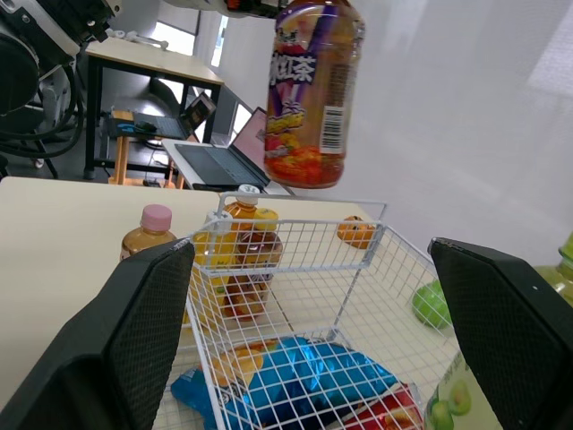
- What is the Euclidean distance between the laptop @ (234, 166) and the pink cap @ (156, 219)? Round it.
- 95 cm
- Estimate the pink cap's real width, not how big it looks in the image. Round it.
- 3 cm
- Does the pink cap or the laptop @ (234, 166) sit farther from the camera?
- The laptop
